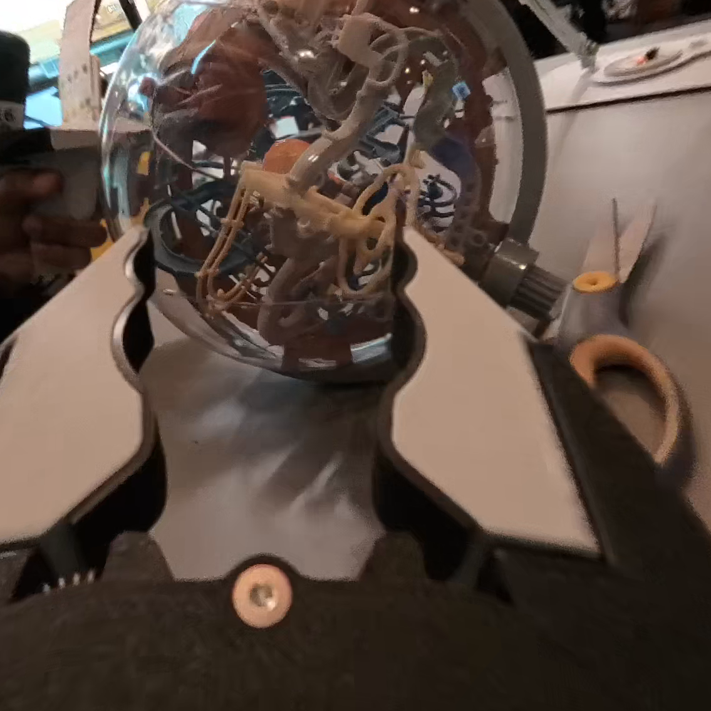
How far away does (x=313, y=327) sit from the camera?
198 mm

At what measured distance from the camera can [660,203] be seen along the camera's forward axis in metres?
0.316

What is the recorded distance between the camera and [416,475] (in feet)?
0.244

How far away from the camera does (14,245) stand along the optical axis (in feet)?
1.053

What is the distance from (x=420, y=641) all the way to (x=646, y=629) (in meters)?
0.026

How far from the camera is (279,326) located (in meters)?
0.196

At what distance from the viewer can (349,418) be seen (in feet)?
0.816

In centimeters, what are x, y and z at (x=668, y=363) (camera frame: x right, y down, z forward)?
(11.9, -0.2, 22.4)

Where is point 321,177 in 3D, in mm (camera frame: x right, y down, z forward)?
(-14, -63, 168)

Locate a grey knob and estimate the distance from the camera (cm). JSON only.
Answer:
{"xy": [523, 282], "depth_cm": 20.2}

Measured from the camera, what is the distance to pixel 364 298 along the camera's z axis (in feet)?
0.613

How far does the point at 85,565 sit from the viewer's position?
0.216 feet
